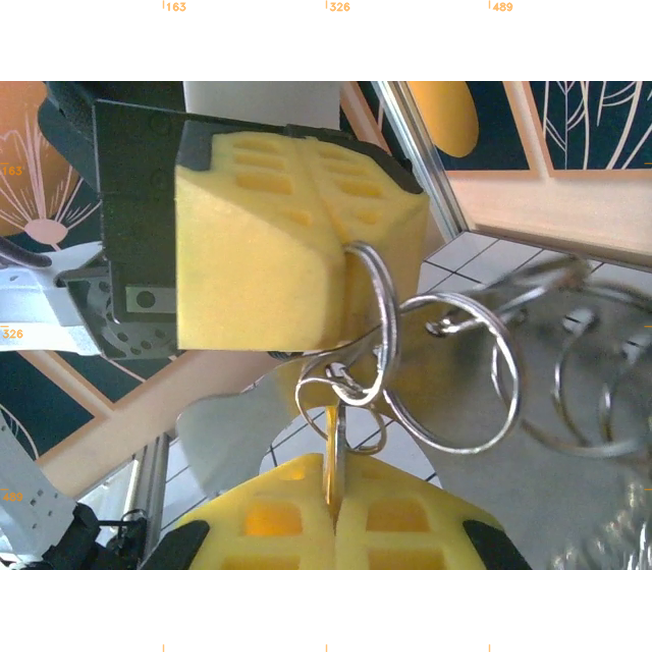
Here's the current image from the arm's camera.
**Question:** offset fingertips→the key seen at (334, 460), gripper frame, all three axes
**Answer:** 0 millimeters left, 12 millimeters up and 7 millimeters back

